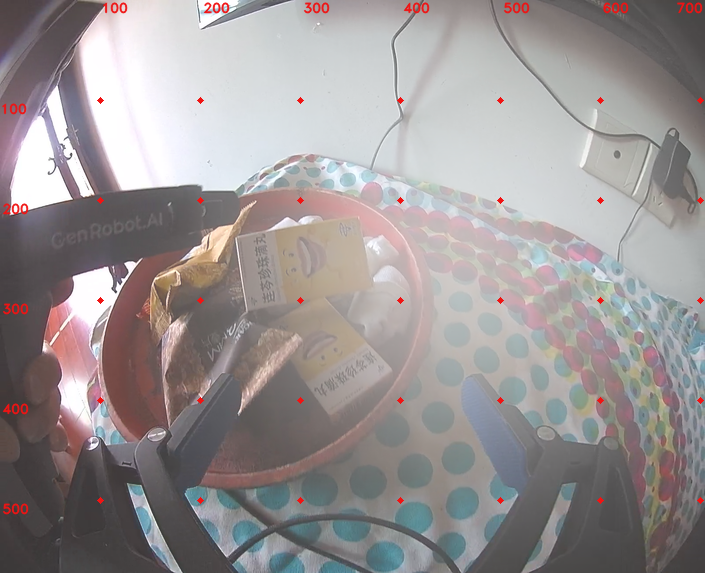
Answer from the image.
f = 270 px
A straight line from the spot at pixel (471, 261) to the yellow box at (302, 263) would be 18.9 cm long.
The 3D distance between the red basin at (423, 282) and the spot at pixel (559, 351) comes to 15.5 cm.
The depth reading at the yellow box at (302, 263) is 17.5 cm.
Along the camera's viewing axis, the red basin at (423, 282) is 20.8 cm out.
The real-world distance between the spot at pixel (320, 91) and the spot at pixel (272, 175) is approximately 15.4 cm.
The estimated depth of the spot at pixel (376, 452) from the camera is 16.5 cm.
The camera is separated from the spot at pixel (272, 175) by 37.5 cm.
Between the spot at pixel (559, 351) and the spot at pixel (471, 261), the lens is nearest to the spot at pixel (559, 351).
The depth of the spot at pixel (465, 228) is 29.7 cm.
